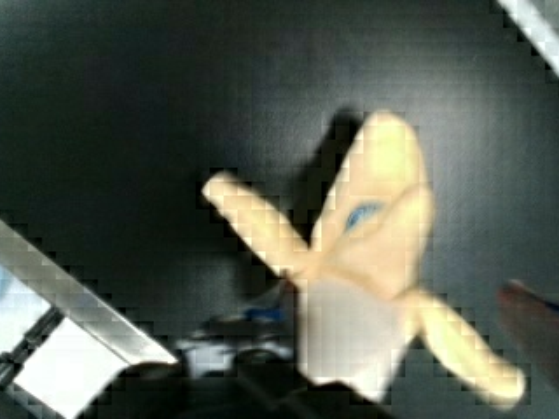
(1) what's the real distance the spot at pixel (259, 357) to the spot at pixel (528, 341)
Report lengths in inches. Answer in JSON.
Solution: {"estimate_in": 3}
(2) If you measured from the camera, would the spot at pixel (72, 343) or the spot at pixel (276, 369) be closer? Answer in JSON.
Solution: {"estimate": "spot at pixel (276, 369)"}
(3) Say the depth of the spot at pixel (259, 357). Report lengths in inches. Answer in JSON.
Solution: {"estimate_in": 4}
(4) how far between the spot at pixel (72, 343) and the spot at pixel (276, 369)
Report lengths in inches. Answer in JSON.
Solution: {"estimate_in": 15}
(5) Order the spot at pixel (226, 395) and the spot at pixel (528, 341) by distance to the camera: which is closest? Answer in JSON.
Solution: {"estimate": "spot at pixel (226, 395)"}
(6) Give me the range from the camera to the spot at pixel (248, 397). Report lengths in inches. Answer in JSON.
Solution: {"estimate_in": 4}
